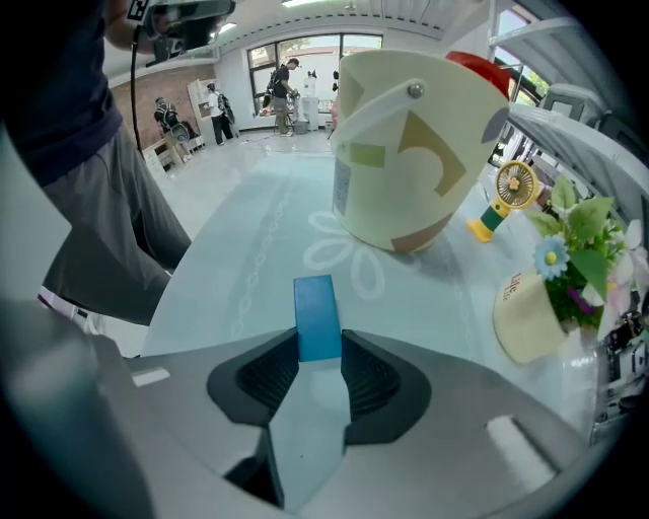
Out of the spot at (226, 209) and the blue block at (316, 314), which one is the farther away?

The spot at (226, 209) is the farther one.

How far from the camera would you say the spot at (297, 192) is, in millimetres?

Estimated at 255 mm.

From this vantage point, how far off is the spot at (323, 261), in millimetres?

The camera is 174 mm from the spot at (323, 261).

